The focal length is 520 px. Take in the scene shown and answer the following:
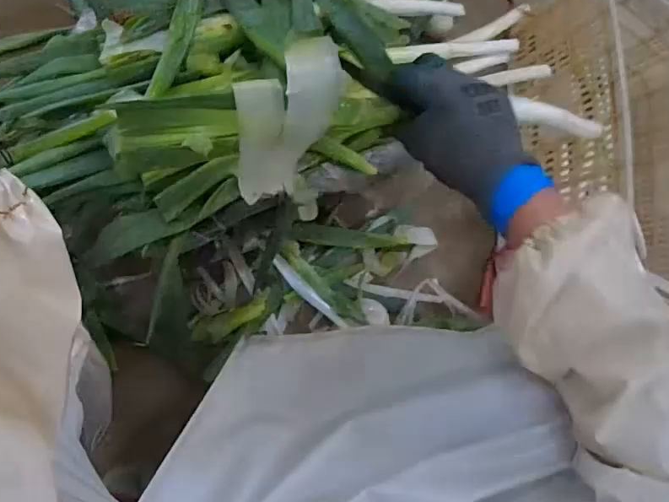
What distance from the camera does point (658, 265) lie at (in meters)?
0.964

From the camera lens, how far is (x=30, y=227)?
6.26 inches

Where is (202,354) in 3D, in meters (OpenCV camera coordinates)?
(-0.186, 0.147, 0.707)

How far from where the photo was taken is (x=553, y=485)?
0.347m

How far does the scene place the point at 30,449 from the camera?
182mm

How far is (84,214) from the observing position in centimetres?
50.0

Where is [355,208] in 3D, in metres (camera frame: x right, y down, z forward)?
(0.033, -0.066, 0.798)

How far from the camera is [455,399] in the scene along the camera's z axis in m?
0.396

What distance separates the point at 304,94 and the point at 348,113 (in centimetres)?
5.2

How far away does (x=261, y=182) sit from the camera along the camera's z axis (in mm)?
473

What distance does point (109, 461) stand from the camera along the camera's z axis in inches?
24.66

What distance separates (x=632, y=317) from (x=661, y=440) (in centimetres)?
7.5

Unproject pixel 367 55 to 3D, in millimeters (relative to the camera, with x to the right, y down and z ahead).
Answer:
(44, -219, 555)

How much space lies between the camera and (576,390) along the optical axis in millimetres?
308
